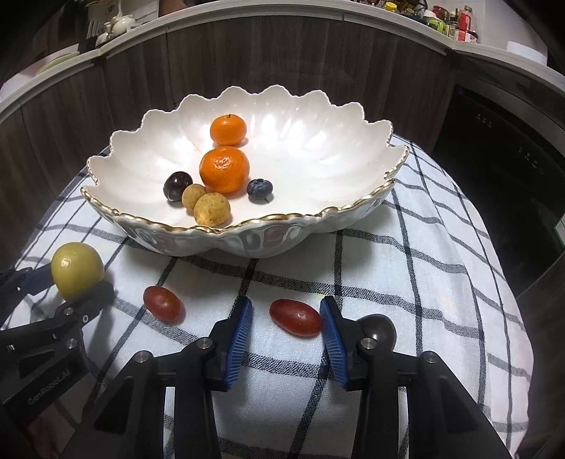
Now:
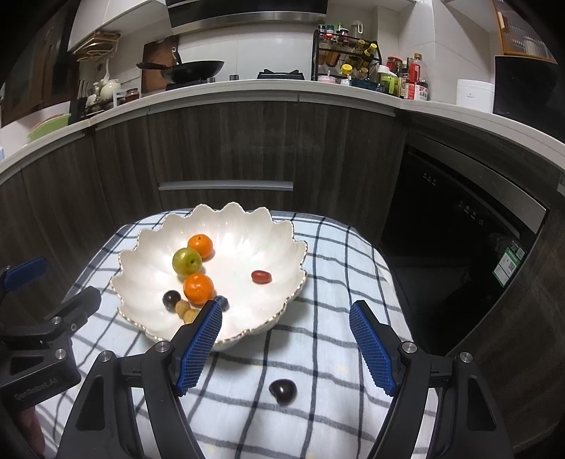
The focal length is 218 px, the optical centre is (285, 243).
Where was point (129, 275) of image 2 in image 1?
[120, 160]
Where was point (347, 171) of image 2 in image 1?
[392, 100]
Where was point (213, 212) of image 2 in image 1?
[248, 95]
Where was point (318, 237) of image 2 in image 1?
hidden
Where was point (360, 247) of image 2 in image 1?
[429, 161]
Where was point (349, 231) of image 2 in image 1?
[412, 144]
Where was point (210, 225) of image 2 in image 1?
[243, 109]
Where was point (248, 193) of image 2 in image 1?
hidden
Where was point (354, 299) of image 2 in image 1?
[441, 212]
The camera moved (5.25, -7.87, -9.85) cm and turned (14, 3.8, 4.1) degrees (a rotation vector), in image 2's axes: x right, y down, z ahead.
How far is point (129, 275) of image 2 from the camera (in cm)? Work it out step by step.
Same point in image 1: (120, 160)
Lens distortion: too large to triangulate
Depth by eye: about 26.1 cm
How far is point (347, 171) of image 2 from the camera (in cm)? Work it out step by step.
Same point in image 1: (392, 100)
Lens distortion: too large to triangulate
Depth by eye: about 76.5 cm
